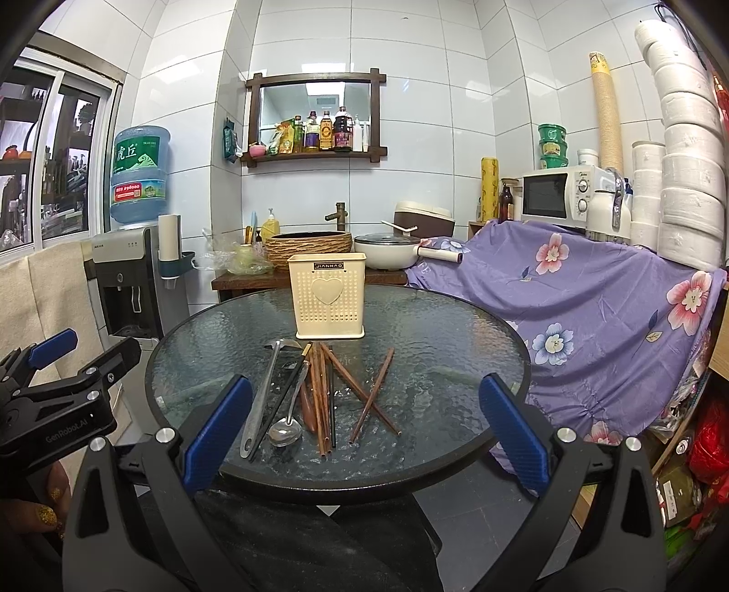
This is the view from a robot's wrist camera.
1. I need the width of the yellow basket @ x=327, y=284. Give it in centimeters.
13
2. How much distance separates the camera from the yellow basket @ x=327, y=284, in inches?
20
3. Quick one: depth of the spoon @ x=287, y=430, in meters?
0.28
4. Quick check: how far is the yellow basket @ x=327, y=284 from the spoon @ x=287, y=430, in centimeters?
29
